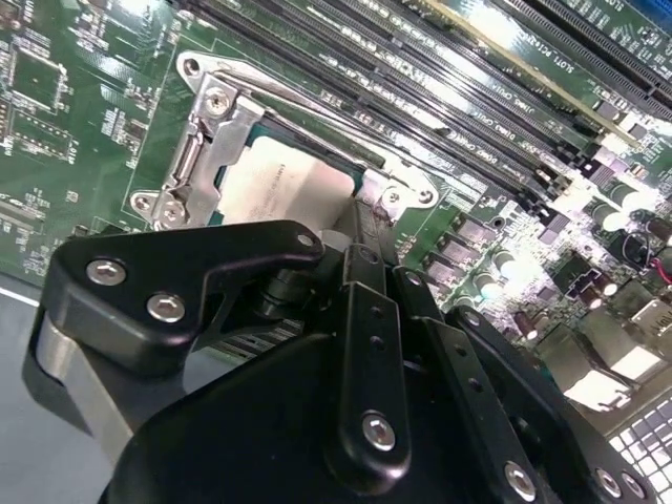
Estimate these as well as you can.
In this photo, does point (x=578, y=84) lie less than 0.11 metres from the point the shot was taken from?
nope

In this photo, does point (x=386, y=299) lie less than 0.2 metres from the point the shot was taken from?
yep

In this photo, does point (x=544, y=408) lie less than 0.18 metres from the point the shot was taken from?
yep

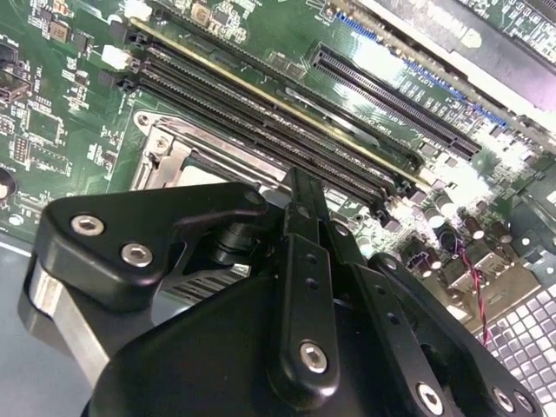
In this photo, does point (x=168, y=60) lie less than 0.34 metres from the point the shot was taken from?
yep

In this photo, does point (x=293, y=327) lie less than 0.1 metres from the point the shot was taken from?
yep

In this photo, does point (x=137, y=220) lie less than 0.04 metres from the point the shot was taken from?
nope

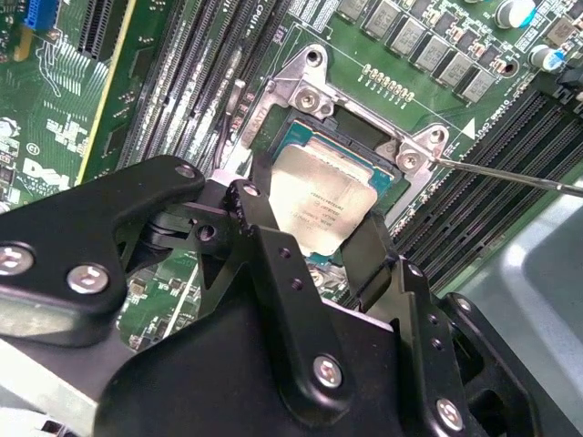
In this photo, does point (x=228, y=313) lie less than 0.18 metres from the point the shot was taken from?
yep

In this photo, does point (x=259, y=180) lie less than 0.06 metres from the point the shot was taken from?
nope

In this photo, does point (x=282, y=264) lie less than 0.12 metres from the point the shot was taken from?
yep

